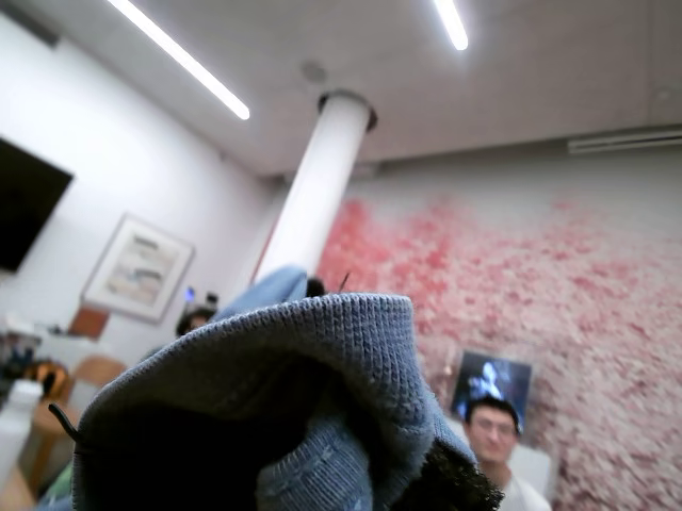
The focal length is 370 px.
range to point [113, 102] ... 3.29m.
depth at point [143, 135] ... 3.48m.
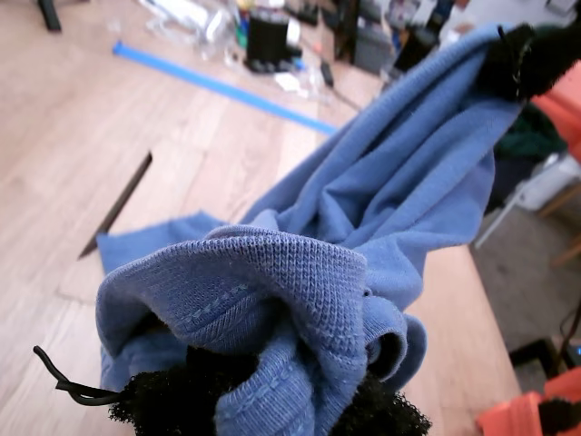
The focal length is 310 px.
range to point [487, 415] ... 0.36m.
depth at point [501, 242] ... 1.84m.
